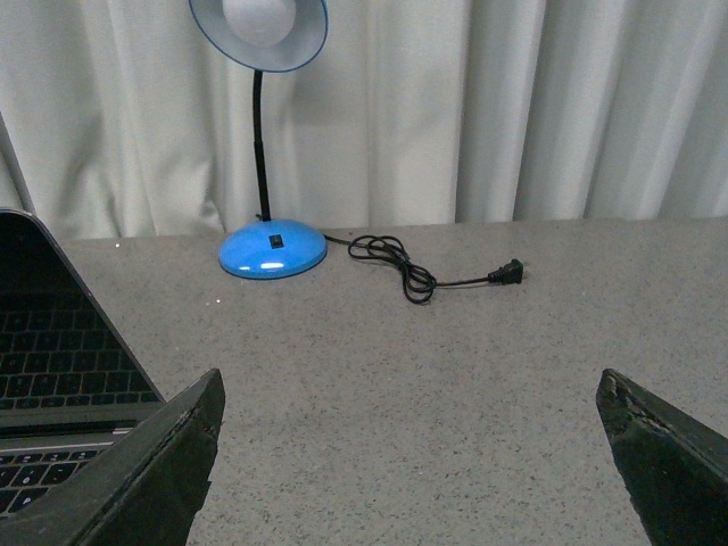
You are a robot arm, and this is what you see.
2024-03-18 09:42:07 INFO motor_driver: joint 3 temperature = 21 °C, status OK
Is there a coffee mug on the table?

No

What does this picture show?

A lamp with a blue base and a coiled black power cord sits on a speckled gray surface in front of a pale curtain, with part of an open laptop at the left and dark gripper fingers at the lower edges.

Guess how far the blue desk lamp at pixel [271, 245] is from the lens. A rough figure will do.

0.56 meters

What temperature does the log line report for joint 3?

21 °C

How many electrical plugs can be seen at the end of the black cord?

One

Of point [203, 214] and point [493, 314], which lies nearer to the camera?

point [493, 314]

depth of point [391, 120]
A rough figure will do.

0.61 meters

